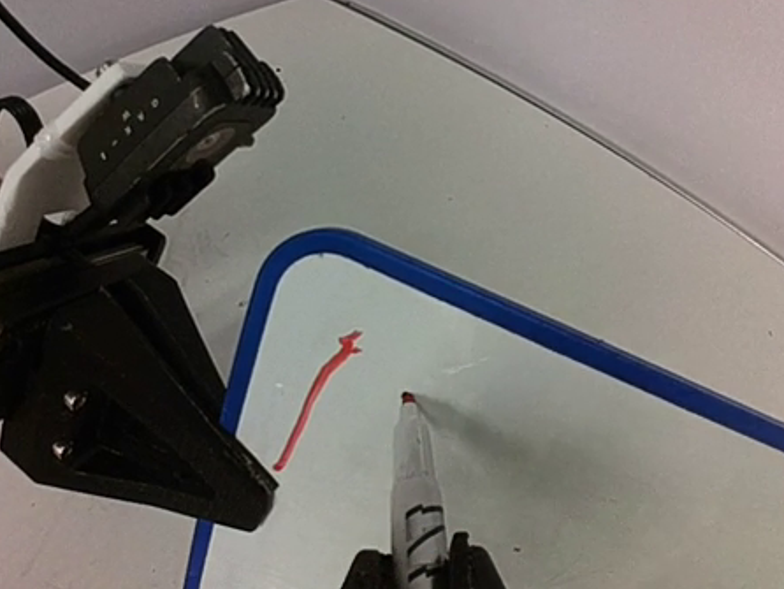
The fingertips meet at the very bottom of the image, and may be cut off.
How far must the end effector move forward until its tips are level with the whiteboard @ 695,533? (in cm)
About 2.6 cm.

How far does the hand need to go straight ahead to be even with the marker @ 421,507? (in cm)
About 0.9 cm.

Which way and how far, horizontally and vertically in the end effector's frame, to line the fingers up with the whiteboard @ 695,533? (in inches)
2.6 in to the right, 1.1 in down.

